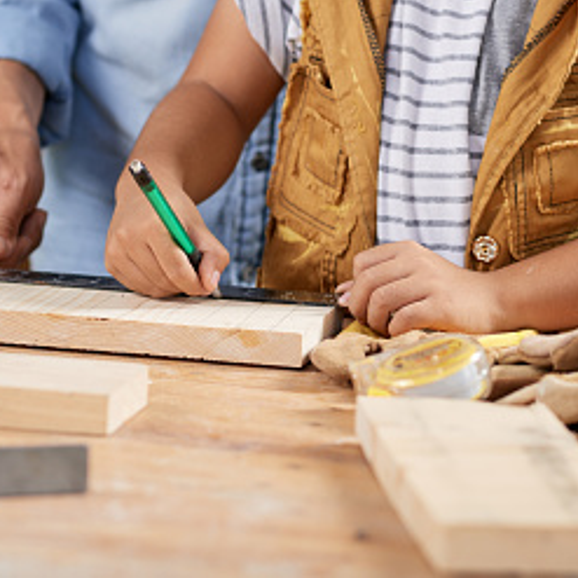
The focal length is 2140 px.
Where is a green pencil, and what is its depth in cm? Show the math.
Position in the image: (164, 211)
Edge pixels: (132, 162), (197, 270)
Size in pixels = sqrt((197 - 132)**2 + (270 - 162)**2) = 126 px
True size ~ 7.7 cm
Depth = focal length * true size / size in pixels = 2140 * 7.7 / 126 = 130.8 cm
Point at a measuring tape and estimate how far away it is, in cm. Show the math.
Position in the image: (434, 366)
Edge pixels: (352, 380), (532, 333)
Size in pixels = sqrt((532 - 352)**2 + (380 - 333)**2) = 186 px
True size ~ 10.0 cm
Depth = focal length * true size / size in pixels = 2140 * 10.0 / 186 = 115.1 cm
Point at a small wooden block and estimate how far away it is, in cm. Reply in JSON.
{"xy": [92, 319], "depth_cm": 124.9}
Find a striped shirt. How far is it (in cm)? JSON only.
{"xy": [497, 8], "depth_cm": 144.0}
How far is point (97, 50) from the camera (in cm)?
178.1
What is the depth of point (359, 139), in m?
1.428
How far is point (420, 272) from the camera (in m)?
1.317
